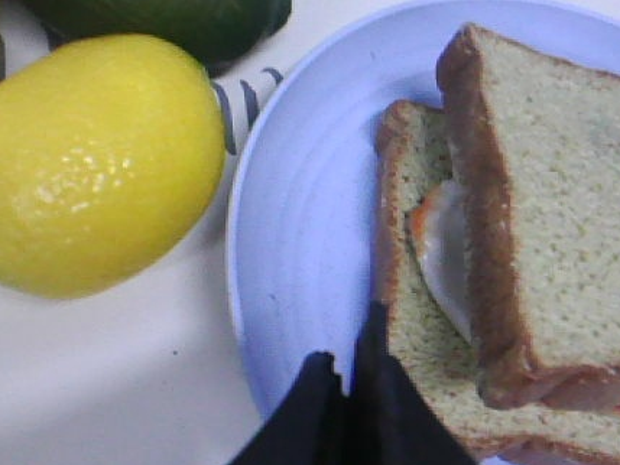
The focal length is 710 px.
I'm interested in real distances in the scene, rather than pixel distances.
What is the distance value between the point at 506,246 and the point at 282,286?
0.236ft

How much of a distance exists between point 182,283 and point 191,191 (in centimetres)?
3.7

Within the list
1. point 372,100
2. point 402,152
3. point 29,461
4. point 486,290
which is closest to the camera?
point 486,290

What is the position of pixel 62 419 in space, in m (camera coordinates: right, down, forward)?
(-0.064, 0.049, 0.191)

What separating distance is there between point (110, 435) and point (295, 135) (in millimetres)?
105

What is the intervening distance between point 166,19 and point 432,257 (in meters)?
0.098

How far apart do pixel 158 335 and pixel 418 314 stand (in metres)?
0.074

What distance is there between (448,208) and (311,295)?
0.168 ft

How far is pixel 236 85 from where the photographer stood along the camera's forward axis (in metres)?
0.249

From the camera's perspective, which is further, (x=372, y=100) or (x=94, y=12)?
(x=372, y=100)

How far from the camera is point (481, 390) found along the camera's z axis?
15.6cm

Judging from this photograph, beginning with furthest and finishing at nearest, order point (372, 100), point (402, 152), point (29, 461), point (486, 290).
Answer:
point (372, 100) > point (402, 152) > point (29, 461) > point (486, 290)

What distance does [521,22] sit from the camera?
26.1cm

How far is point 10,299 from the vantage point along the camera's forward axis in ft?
0.661

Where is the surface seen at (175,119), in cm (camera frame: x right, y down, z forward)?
(-3.3, -2.8, 18.1)

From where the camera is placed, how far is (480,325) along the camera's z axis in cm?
15.9

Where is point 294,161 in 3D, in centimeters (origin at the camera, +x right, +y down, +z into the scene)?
(-0.5, -2.3, 23.0)

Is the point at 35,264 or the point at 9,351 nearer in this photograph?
the point at 35,264

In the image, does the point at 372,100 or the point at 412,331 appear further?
the point at 372,100

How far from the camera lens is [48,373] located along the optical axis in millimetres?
195

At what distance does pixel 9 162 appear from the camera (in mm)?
169

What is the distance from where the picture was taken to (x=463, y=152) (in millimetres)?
189

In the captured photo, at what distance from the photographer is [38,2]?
0.202m
